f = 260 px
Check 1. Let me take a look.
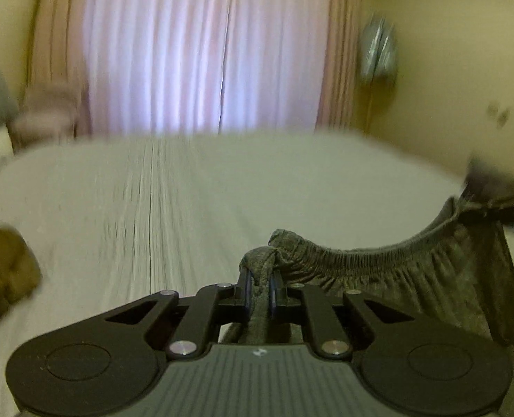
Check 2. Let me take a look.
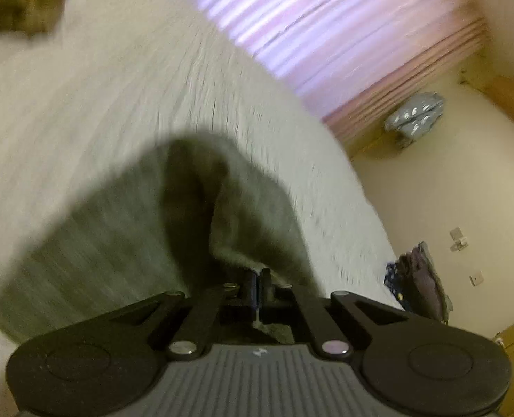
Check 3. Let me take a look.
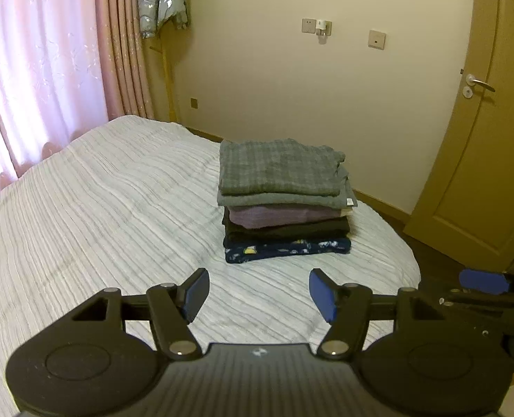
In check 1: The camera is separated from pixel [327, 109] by 195.5 centimeters.
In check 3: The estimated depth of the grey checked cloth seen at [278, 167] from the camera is 57.2 centimeters.
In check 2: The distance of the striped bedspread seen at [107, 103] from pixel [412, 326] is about 24.9 centimeters.
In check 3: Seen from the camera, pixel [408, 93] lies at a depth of 110.0 centimeters.
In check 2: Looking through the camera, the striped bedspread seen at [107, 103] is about 18.4 centimeters away.
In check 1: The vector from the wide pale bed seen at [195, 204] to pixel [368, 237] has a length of 38.2 centimeters.
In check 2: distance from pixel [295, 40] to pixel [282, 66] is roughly 22.6 centimeters
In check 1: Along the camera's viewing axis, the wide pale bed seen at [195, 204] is 57.5 centimeters out.
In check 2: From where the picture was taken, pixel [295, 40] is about 153.1 centimeters away.
